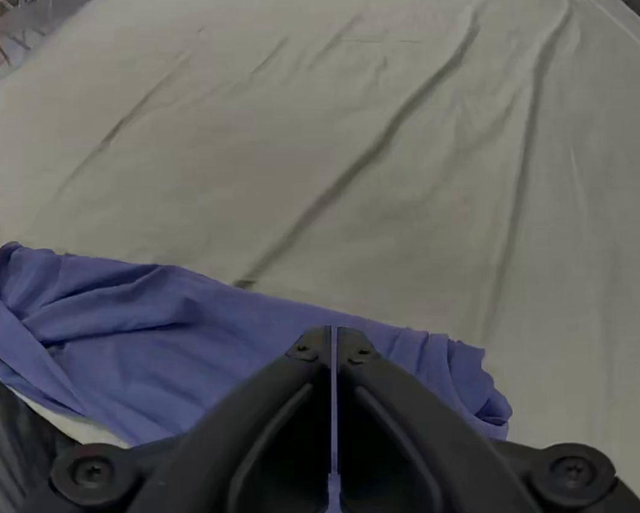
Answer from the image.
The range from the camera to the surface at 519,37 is 0.446 m.
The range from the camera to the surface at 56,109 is 0.495 m.
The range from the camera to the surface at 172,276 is 0.277 m.
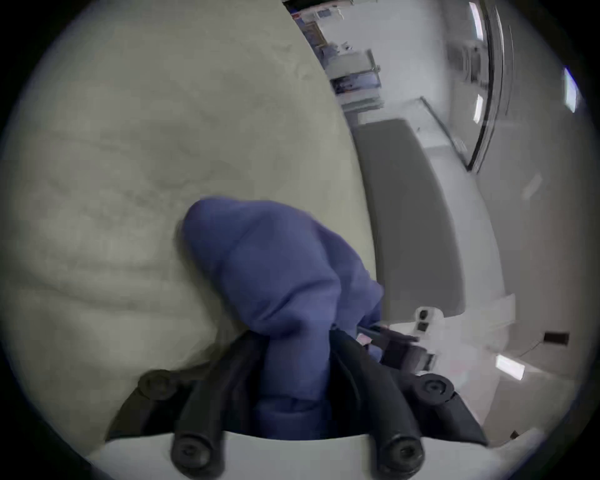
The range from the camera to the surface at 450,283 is 0.654 m.
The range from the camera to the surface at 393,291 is 0.792 m.
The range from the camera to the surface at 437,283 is 0.690 m.
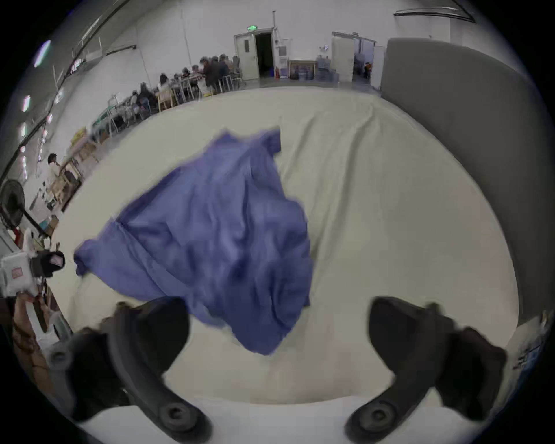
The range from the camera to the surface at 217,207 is 0.241 m.
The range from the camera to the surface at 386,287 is 0.170 m.
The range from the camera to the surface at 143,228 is 0.238 m.
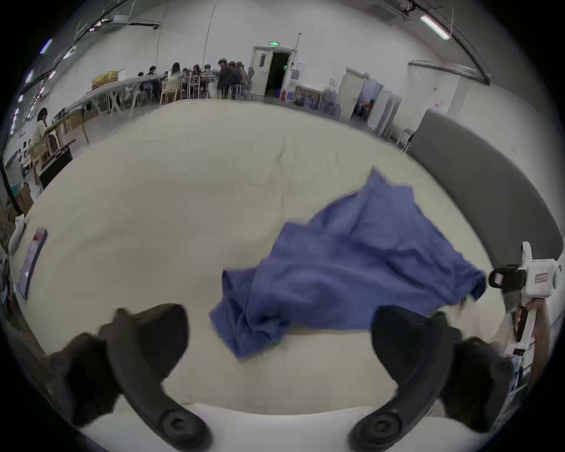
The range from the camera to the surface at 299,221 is 0.248 m.
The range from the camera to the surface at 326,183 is 0.346 m.
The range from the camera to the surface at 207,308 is 0.141 m.
